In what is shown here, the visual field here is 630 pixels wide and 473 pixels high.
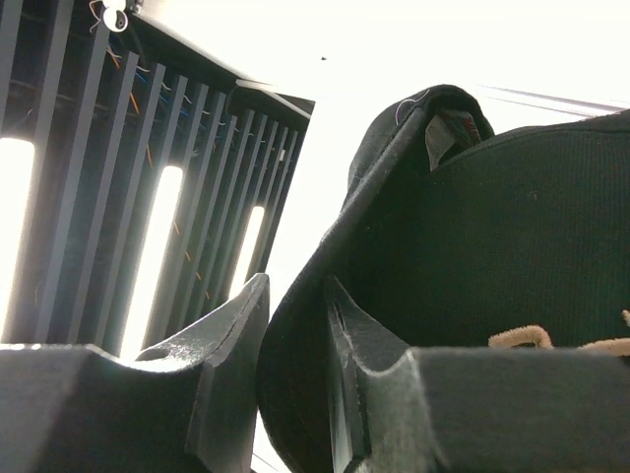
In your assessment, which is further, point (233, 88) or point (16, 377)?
point (233, 88)

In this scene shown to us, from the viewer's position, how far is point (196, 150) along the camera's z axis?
2.234 metres

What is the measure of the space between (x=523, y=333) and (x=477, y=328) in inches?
0.54

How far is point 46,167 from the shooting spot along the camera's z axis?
5.203 feet

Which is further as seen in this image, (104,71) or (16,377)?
(104,71)

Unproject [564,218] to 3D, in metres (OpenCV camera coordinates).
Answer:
(0.080, -0.005, 0.120)

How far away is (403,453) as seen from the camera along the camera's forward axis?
0.044 metres

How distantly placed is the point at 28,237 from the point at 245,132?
52.81 inches

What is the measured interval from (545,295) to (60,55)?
5.723 ft

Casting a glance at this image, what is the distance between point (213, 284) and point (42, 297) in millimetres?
1220

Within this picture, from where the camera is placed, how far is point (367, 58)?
856 millimetres

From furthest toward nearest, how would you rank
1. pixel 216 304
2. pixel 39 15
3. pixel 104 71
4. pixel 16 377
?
pixel 216 304, pixel 104 71, pixel 39 15, pixel 16 377

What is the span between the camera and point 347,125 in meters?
0.895

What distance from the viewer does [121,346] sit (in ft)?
6.810

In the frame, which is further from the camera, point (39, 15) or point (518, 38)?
point (39, 15)

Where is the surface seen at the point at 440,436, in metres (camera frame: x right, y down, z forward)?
(0.011, 0.017, 0.032)

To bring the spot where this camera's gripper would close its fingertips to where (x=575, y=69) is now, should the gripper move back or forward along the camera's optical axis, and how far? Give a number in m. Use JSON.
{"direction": "forward", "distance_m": 0.458}

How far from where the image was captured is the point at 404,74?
837mm

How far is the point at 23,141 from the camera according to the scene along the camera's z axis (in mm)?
1388

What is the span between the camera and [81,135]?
154.8cm

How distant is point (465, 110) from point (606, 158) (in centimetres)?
6.0

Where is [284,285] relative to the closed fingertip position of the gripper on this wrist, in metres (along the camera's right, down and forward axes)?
(-0.061, 0.108, 0.808)

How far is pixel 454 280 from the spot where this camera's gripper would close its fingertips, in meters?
0.058

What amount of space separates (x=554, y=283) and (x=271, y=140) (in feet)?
9.013

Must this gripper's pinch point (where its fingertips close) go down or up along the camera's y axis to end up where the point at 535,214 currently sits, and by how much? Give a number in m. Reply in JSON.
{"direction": "up", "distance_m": 0.026}

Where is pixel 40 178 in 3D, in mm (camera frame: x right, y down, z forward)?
(-1139, -232, 1592)

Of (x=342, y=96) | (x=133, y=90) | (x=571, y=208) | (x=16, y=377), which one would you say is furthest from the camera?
(x=133, y=90)
